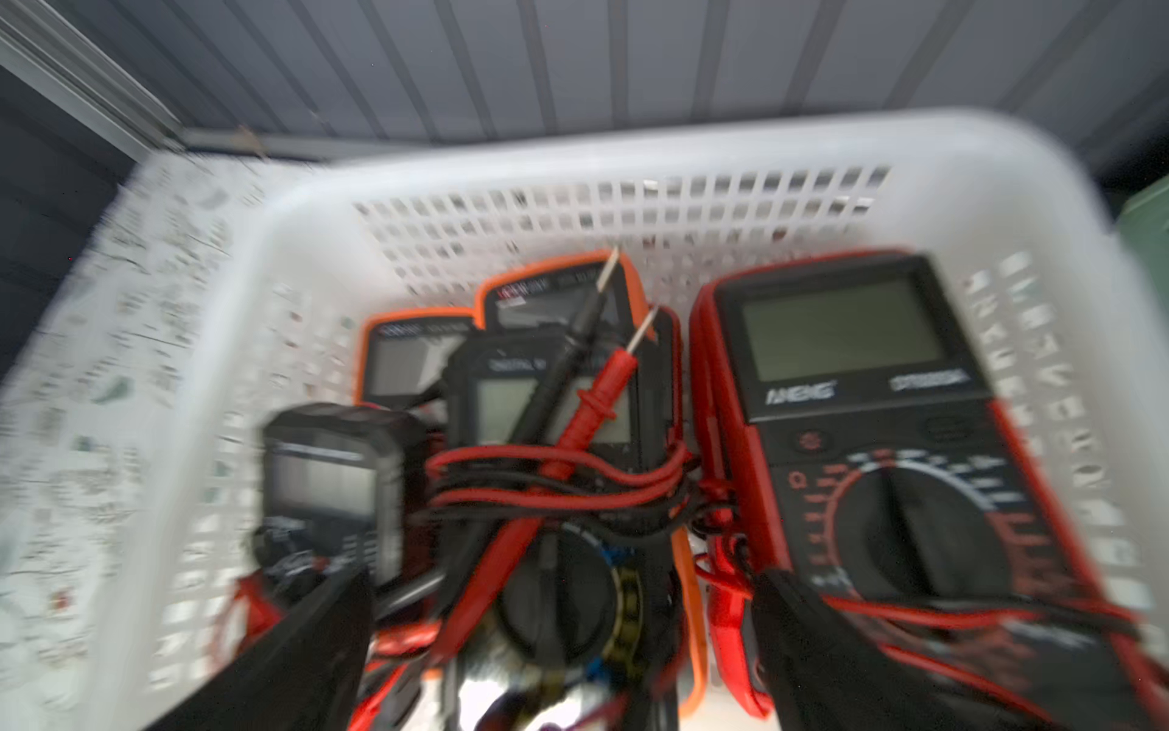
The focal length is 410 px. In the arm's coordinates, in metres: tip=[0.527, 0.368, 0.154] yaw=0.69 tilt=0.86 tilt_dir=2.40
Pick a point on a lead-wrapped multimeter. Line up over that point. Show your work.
Lead-wrapped multimeter: at (556, 607)
Going straight down, the gripper lands at: (594, 576)
Error right in the picture ≈ -0.013 m
Error up in the picture ≈ -0.009 m
Picture right, in the arm's axes = (cos(yaw), sin(yaw)) = (cos(0.69), sin(0.69)) = (0.771, 0.637)
Picture up, in the arm's axes = (-sin(yaw), cos(yaw)) = (-0.637, 0.771)
Move = error right × picture right + error up × picture up = -0.013 × (0.771, 0.637) + (-0.009) × (-0.637, 0.771) = (-0.004, -0.015) m
Target = tip + move = (0.527, 0.368) + (-0.004, -0.015) = (0.523, 0.353) m
Distance to move = √((-0.004)² + (-0.015)²) = 0.016 m
Lined up before the move (within 0.02 m)? 0.016 < 0.02, so yes
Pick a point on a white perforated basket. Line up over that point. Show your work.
White perforated basket: at (632, 146)
Going straight down, the gripper lands at: (594, 576)
Error right in the picture ≈ 0.023 m
Error up in the picture ≈ 0.164 m
Picture right, in the arm's axes = (cos(yaw), sin(yaw)) = (cos(0.69), sin(0.69)) = (0.771, 0.637)
Picture up, in the arm's axes = (-sin(yaw), cos(yaw)) = (-0.637, 0.771)
Move = error right × picture right + error up × picture up = 0.023 × (0.771, 0.637) + 0.164 × (-0.637, 0.771) = (-0.087, 0.141) m
Target = tip + move = (0.527, 0.368) + (-0.087, 0.141) = (0.440, 0.509) m
Distance to move = √((-0.087)² + 0.141²) = 0.166 m
Lined up before the move (within 0.02 m)? 0.166 ≥ 0.02, so no
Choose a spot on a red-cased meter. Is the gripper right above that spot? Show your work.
Red-cased meter: at (873, 442)
Going straight down, the gripper lands at: (594, 576)
Error right in the picture ≈ 0.092 m
Error up in the picture ≈ 0.038 m
Picture right, in the arm's axes = (cos(yaw), sin(yaw)) = (cos(0.69), sin(0.69)) = (0.771, 0.637)
Picture up, in the arm's axes = (-sin(yaw), cos(yaw)) = (-0.637, 0.771)
Move = error right × picture right + error up × picture up = 0.092 × (0.771, 0.637) + 0.038 × (-0.637, 0.771) = (0.047, 0.088) m
Target = tip + move = (0.527, 0.368) + (0.047, 0.088) = (0.574, 0.456) m
Distance to move = √(0.047² + 0.088²) = 0.100 m
Lined up (within 0.02 m)? 0.100 ≥ 0.02, so no
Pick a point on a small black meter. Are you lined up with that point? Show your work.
Small black meter: at (336, 481)
Going straight down, the gripper lands at: (594, 576)
Error right in the picture ≈ -0.092 m
Error up in the picture ≈ 0.029 m
Picture right, in the arm's axes = (cos(yaw), sin(yaw)) = (cos(0.69), sin(0.69)) = (0.771, 0.637)
Picture up, in the arm's axes = (-sin(yaw), cos(yaw)) = (-0.637, 0.771)
Move = error right × picture right + error up × picture up = -0.092 × (0.771, 0.637) + 0.029 × (-0.637, 0.771) = (-0.089, -0.036) m
Target = tip + move = (0.527, 0.368) + (-0.089, -0.036) = (0.438, 0.332) m
Distance to move = √((-0.089)² + (-0.036)²) = 0.096 m
Lined up (within 0.02 m)? 0.096 ≥ 0.02, so no
